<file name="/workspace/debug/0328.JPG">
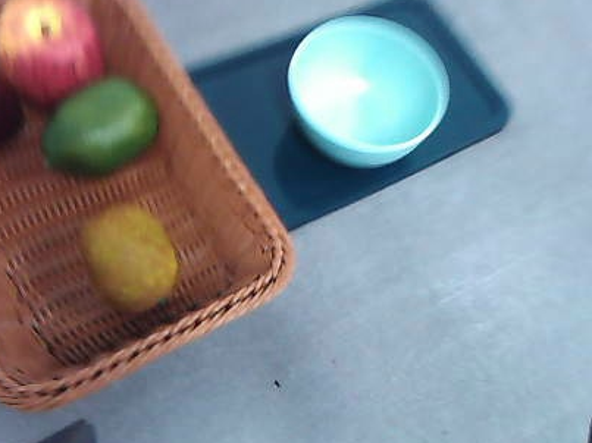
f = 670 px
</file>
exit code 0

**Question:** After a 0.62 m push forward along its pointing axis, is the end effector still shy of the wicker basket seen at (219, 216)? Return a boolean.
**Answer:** False

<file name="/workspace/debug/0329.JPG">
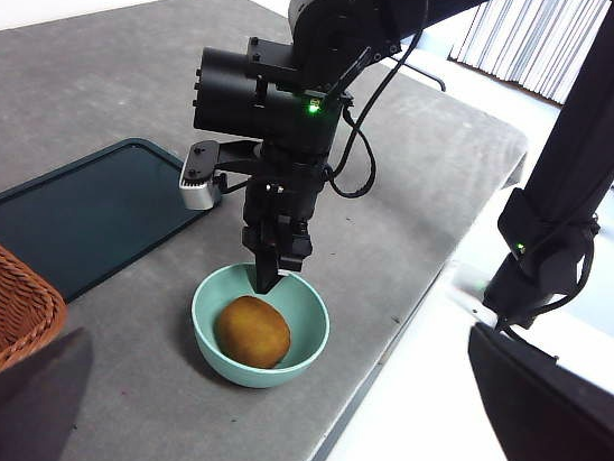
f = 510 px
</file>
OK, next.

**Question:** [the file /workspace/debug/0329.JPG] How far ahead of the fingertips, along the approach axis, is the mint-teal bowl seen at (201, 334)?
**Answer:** 0.252 m

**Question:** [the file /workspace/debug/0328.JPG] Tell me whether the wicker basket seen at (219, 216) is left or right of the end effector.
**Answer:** Left

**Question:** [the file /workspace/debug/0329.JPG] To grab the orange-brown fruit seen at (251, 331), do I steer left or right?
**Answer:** Left

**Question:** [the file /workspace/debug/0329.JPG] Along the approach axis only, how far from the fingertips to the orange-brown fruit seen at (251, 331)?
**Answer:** 0.269 m

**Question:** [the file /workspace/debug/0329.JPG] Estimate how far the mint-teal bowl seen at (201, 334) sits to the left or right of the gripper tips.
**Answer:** Left by 0.068 m

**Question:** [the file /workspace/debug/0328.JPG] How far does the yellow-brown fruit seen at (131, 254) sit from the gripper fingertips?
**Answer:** 0.323 m

